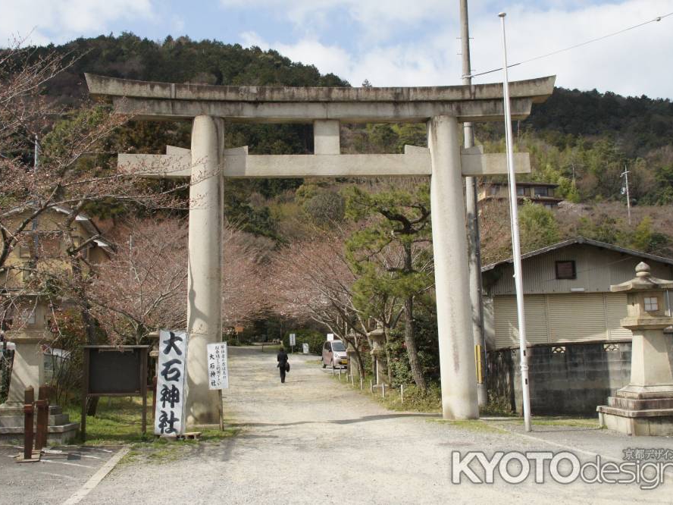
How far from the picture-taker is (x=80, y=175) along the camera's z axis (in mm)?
12934

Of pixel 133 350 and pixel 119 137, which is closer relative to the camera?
pixel 133 350

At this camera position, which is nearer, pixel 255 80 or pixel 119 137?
pixel 119 137

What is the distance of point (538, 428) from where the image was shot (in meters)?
12.7

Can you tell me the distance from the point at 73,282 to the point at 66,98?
34576 millimetres

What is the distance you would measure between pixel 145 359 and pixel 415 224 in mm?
8187

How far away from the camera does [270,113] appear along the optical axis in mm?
13843

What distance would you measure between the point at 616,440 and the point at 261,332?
1835 inches

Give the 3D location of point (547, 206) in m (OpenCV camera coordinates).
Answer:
(18.52, -4.03, 57.50)

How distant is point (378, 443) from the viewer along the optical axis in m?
10.9

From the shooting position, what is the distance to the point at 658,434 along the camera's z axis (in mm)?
11414

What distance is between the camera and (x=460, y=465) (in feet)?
28.7

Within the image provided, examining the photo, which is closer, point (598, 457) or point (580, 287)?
point (598, 457)

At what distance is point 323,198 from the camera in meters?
46.3

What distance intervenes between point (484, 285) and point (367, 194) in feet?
18.1

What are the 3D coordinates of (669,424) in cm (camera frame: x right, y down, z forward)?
(581, 299, 1147)

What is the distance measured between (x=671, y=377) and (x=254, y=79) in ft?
188

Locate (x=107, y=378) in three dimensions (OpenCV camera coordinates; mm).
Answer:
(-4082, 2254, 11492)

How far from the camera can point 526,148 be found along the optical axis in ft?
215

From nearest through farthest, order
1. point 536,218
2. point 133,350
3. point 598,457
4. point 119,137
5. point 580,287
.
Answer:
point 598,457, point 133,350, point 580,287, point 119,137, point 536,218

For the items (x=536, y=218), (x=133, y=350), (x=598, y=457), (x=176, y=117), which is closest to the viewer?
(x=598, y=457)

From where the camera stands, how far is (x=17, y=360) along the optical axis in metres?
10.8

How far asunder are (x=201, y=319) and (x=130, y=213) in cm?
1975
